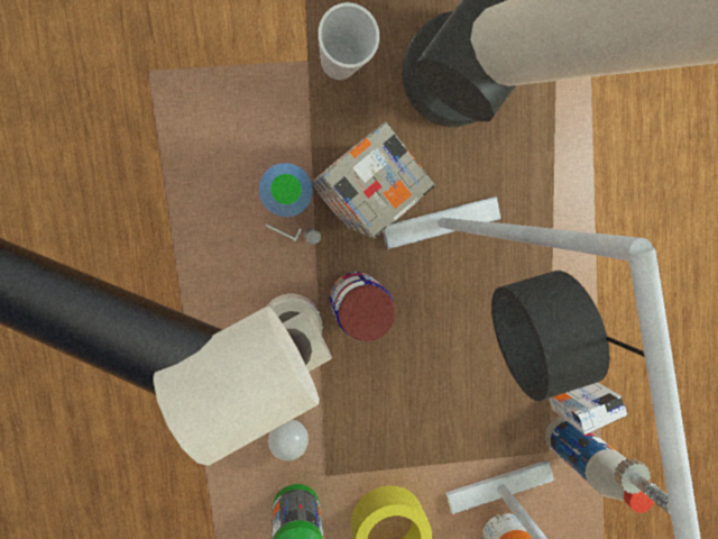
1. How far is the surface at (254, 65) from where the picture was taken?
0.649 metres
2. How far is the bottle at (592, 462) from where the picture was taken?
0.660 metres
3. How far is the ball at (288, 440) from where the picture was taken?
0.666 metres
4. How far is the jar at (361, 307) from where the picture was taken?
0.597 metres
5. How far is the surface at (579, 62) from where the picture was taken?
0.409 metres
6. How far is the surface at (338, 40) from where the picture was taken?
0.646 metres
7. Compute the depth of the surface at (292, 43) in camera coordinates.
1.296 metres
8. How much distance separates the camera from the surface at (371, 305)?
0.598 metres
